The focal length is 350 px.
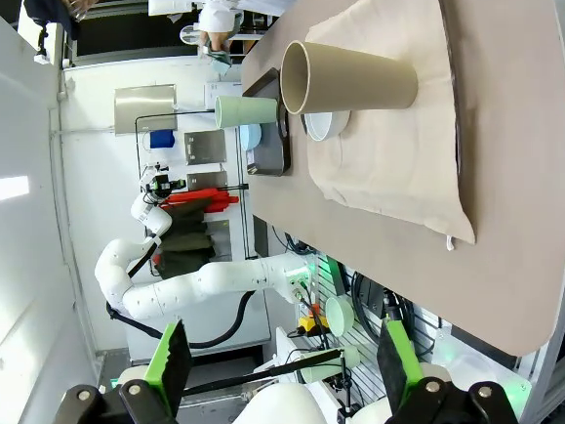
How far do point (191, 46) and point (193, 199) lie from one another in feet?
6.358

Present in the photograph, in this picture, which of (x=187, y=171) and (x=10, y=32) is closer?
(x=10, y=32)

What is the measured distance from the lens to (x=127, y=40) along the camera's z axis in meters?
3.731

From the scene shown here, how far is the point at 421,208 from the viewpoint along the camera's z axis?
0.432 meters

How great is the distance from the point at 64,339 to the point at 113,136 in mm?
2370

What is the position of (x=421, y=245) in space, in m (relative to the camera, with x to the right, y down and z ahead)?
(0.189, 0.045, 0.457)

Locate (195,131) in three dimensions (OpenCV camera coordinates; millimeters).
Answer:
(-1062, -995, 4196)

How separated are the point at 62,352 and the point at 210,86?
11.370 feet

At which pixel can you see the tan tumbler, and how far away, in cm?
(352, 78), 37.3 cm

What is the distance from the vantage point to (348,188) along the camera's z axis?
59.3 cm

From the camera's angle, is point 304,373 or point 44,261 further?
point 44,261

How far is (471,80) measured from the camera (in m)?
0.334

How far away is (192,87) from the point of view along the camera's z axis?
4.097 metres

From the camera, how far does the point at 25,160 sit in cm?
261.6

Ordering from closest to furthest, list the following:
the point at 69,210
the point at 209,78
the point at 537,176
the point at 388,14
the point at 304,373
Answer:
the point at 537,176
the point at 388,14
the point at 304,373
the point at 69,210
the point at 209,78

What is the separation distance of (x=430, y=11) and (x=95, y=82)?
4.289 m

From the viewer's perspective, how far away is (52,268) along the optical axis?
3.056 m

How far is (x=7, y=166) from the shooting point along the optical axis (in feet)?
7.333
